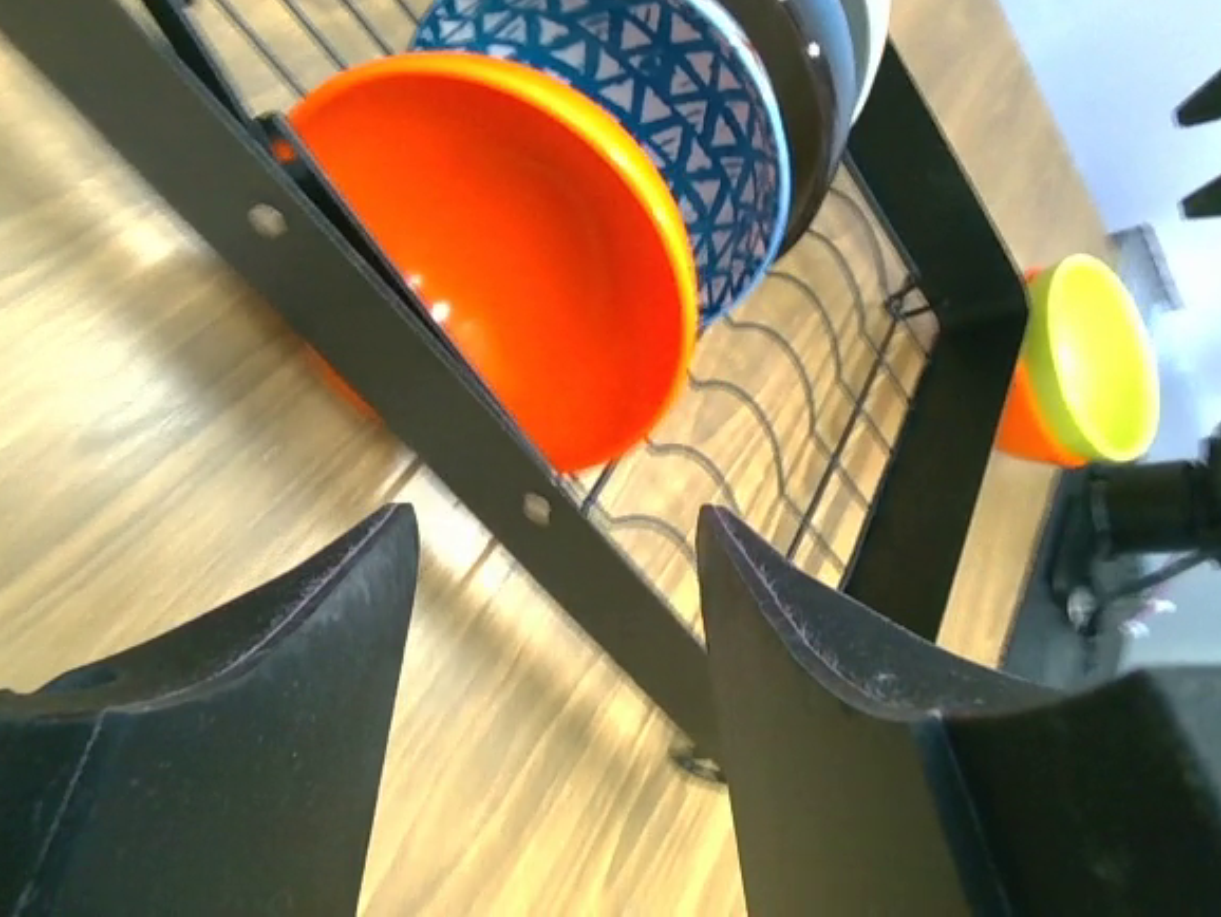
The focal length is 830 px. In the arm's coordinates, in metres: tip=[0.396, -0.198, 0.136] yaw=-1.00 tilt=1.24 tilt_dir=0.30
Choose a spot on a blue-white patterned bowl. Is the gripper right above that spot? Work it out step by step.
Blue-white patterned bowl: at (607, 20)
Where the gripper would land: (325, 570)
Gap right in the picture ≈ 0.036 m
Gap up in the picture ≈ 0.149 m
Picture right, in the arm's axes = (cos(yaw), sin(yaw)) = (cos(-1.00), sin(-1.00)) = (0.540, -0.841)
Picture up, in the arm's axes = (-sin(yaw), cos(yaw)) = (0.841, 0.540)
Move = gap right × picture right + gap up × picture up = 0.036 × (0.540, -0.841) + 0.149 × (0.841, 0.540) = (0.145, 0.050) m
Goal = tip + move = (0.396, -0.198) + (0.145, 0.050) = (0.541, -0.148) m
Length of the move = √(0.145² + 0.050²) = 0.153 m
Lined up (within 0.02 m)? 0.153 ≥ 0.02, so no
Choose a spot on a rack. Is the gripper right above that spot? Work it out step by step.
Rack: at (865, 366)
Where the gripper would land: (325, 570)
Gap right in the picture ≈ 0.274 m
Gap up in the picture ≈ 0.119 m
Picture right, in the arm's axes = (cos(yaw), sin(yaw)) = (cos(-1.00), sin(-1.00)) = (0.540, -0.841)
Picture up, in the arm's axes = (-sin(yaw), cos(yaw)) = (0.841, 0.540)
Move = gap right × picture right + gap up × picture up = 0.274 × (0.540, -0.841) + 0.119 × (0.841, 0.540) = (0.248, -0.166) m
Goal = tip + move = (0.396, -0.198) + (0.248, -0.166) = (0.644, -0.364) m
Length of the move = √(0.248² + (-0.166)²) = 0.298 m
Lined up (within 0.02 m)? 0.298 ≥ 0.02, so no
